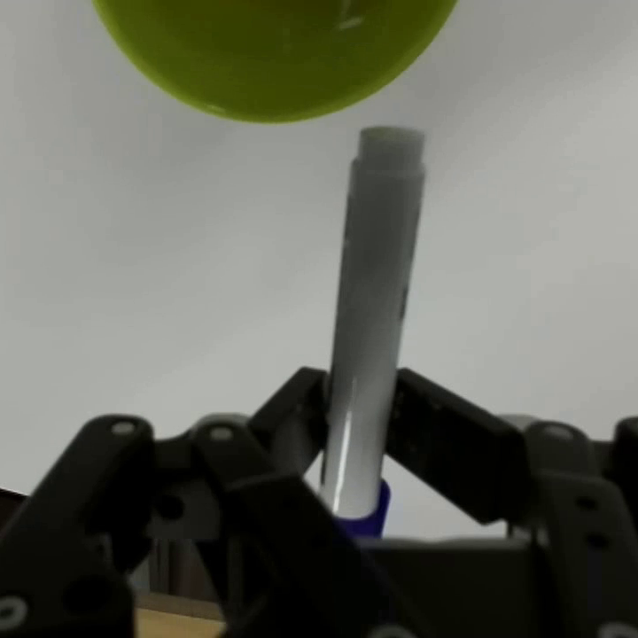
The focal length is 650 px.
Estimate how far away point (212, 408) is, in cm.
47.5
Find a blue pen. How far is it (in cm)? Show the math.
Position in the image: (372, 319)
Edge pixels: (335, 320), (402, 327)
Span in the image = √((402 − 335)² + (327 − 320)²) = 67 px
Real span ≈ 1.5 cm
Distance from the camera = focal length × real span ÷ span in the image = 650 × 1.5 ÷ 67 = 14.6 cm
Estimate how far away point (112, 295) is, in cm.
37.8
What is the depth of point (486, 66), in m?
0.265
